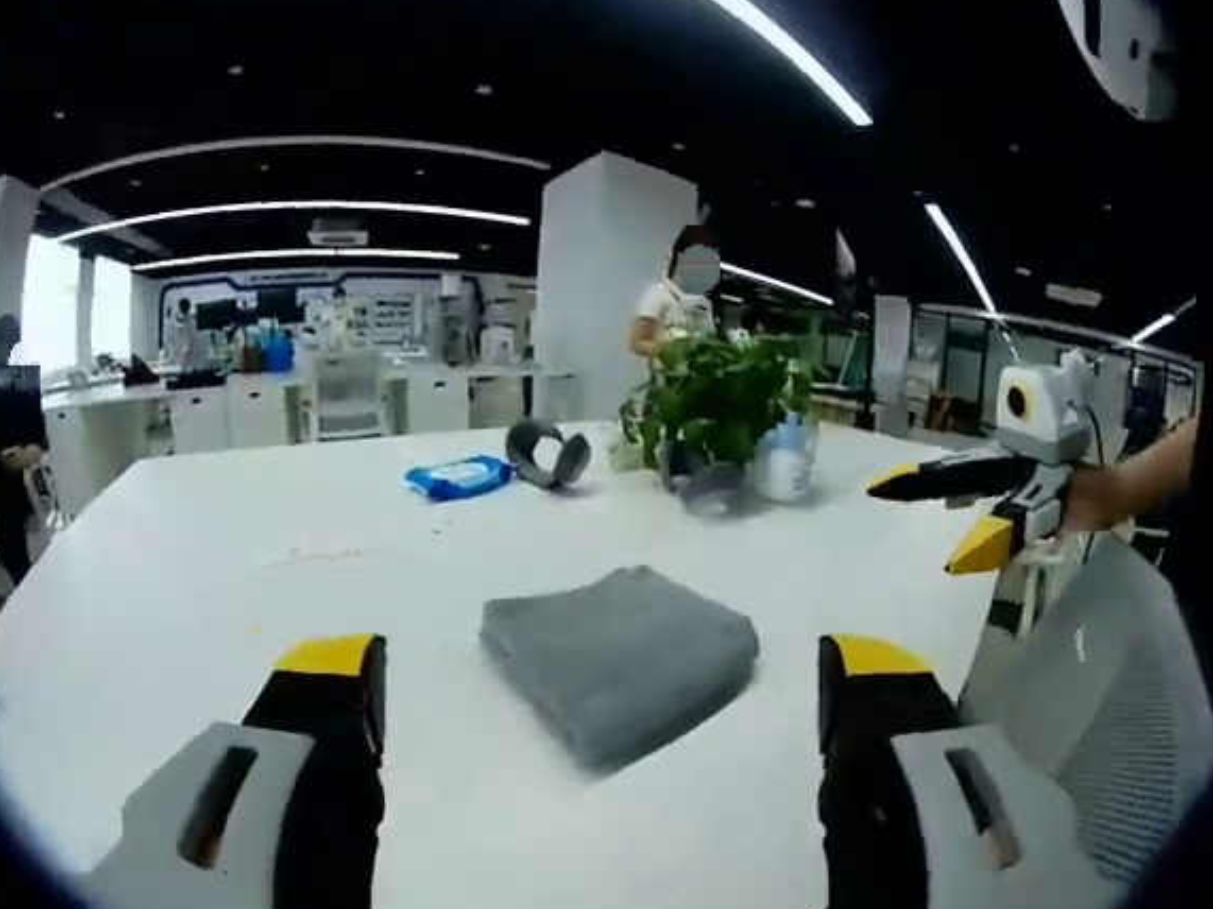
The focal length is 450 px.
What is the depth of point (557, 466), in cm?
74.0
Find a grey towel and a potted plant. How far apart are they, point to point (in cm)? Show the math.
Grey towel: pixel (627, 661), depth ≈ 30.1 cm
Potted plant: pixel (716, 391), depth ≈ 77.2 cm
Gap across the image ≈ 29.4 cm
Depth gap = 77.2 − 30.1 = 47.1 cm
Straight-line distance = √(gap across the image² + depth gap²) = √(29.4² + 47.1²) = 55.5 cm
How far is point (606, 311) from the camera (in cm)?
343.0
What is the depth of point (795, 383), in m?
0.844
